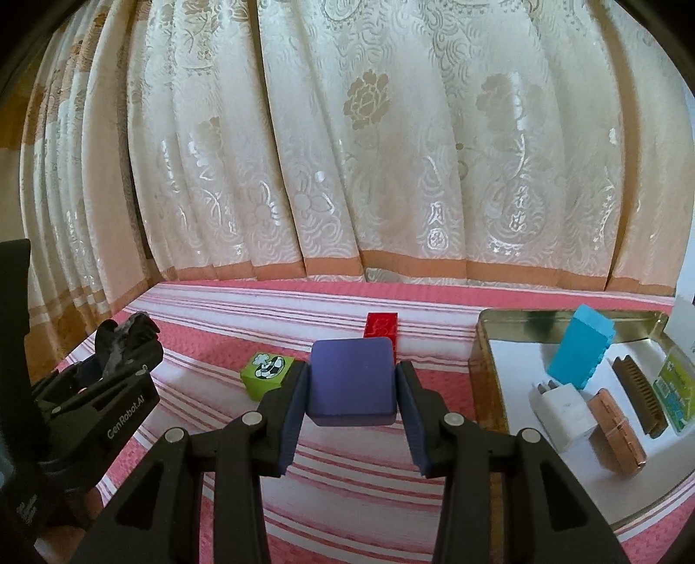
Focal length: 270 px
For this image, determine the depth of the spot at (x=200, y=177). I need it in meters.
~0.368 meters
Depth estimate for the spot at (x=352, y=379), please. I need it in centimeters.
~11.2 centimeters
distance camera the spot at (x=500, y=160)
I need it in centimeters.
~26.9 centimeters
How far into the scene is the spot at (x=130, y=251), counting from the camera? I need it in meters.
~0.433 meters
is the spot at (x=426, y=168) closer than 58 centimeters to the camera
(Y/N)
Y
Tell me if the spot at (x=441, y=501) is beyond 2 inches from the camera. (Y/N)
Y
